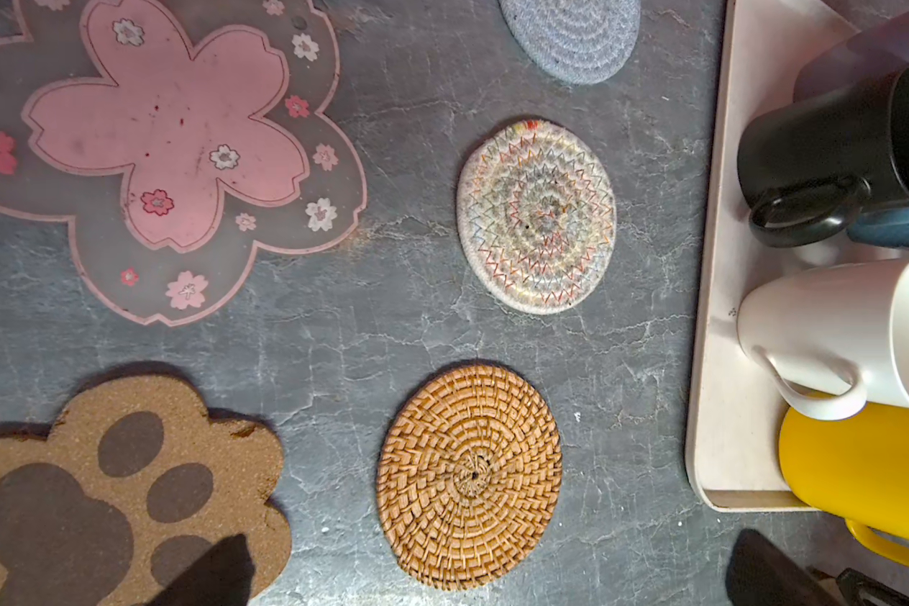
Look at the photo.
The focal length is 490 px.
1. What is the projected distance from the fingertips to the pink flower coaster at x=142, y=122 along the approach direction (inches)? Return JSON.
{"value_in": 5.8}
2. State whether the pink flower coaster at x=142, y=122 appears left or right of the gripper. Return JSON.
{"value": "left"}
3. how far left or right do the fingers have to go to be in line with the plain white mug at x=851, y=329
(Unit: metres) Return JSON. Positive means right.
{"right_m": 0.209}
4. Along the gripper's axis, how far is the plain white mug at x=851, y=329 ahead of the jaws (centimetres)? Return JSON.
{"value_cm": 17.3}
